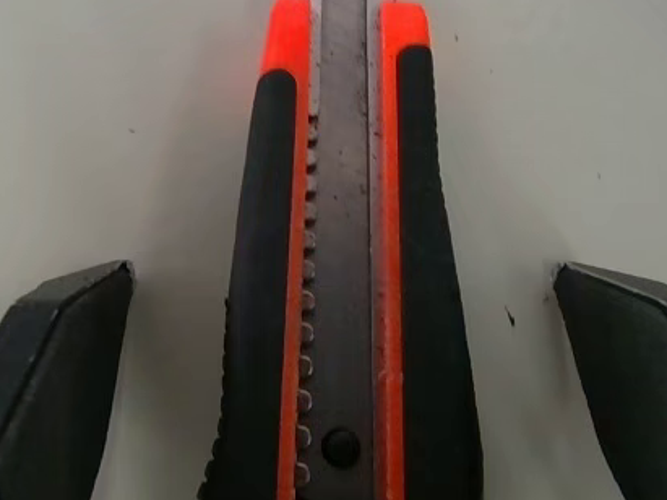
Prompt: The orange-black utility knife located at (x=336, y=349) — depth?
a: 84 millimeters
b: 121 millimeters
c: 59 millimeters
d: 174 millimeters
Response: a

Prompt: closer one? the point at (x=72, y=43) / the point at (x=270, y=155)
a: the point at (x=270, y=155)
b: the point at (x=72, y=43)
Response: a

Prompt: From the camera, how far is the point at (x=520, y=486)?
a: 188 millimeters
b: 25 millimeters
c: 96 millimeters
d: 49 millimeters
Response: c

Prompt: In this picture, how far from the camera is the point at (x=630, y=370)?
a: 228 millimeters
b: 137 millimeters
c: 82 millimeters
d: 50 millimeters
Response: c

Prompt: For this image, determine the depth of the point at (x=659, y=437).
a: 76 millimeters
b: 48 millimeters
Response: a

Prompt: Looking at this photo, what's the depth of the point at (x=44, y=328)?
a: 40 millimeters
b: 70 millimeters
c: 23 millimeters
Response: b

